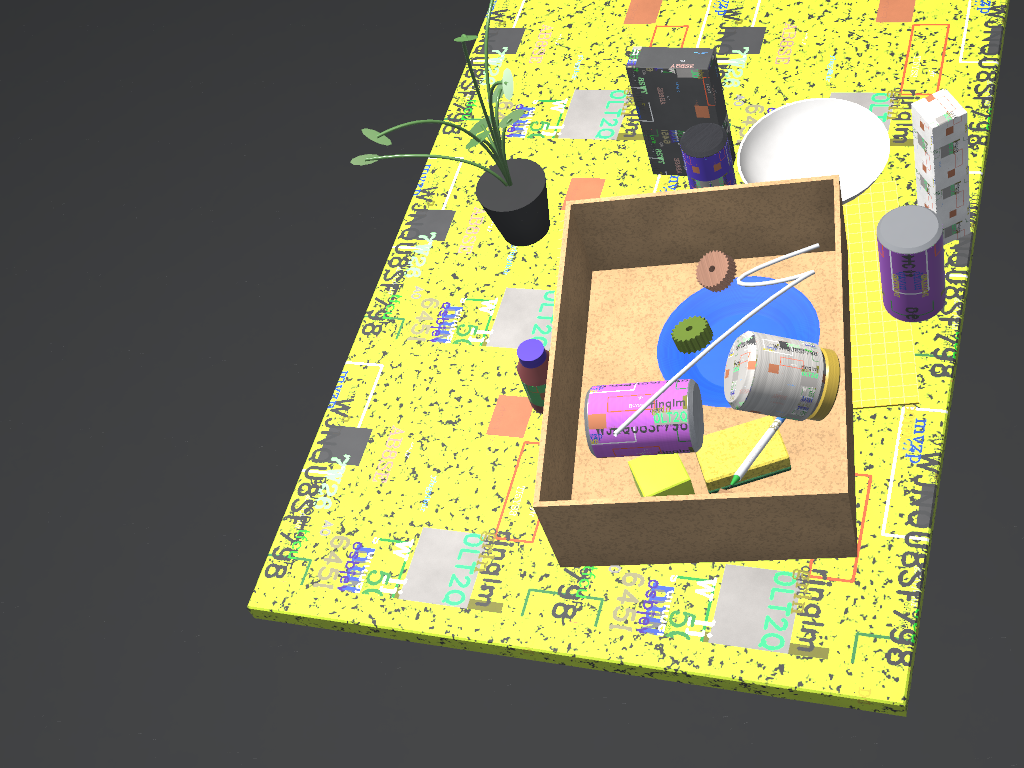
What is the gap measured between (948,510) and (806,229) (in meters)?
0.958

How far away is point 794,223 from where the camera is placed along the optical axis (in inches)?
67.08

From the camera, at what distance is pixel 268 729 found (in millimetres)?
2579

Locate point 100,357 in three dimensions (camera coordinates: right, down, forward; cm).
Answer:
(-85.8, -5.5, 319.9)

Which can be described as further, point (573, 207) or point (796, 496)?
point (573, 207)

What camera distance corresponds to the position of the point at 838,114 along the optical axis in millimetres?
1820

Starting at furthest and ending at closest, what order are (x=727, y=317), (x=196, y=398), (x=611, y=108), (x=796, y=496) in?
(x=196, y=398) → (x=611, y=108) → (x=727, y=317) → (x=796, y=496)

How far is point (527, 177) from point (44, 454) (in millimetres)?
1623

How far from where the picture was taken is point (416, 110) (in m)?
3.408

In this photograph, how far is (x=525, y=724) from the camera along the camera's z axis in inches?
97.10

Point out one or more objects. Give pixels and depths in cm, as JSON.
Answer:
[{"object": "gear", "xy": [716, 271], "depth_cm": 168.6}, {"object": "pen", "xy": [757, 450], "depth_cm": 155.1}]

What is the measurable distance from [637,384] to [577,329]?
7.10 inches

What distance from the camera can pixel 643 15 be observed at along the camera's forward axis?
2060 millimetres

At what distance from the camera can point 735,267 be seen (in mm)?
1690

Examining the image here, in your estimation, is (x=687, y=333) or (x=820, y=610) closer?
(x=820, y=610)

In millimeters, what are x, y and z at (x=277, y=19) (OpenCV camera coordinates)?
(-570, -886, 3732)

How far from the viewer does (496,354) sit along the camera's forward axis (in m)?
1.776

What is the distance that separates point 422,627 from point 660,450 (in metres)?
0.308
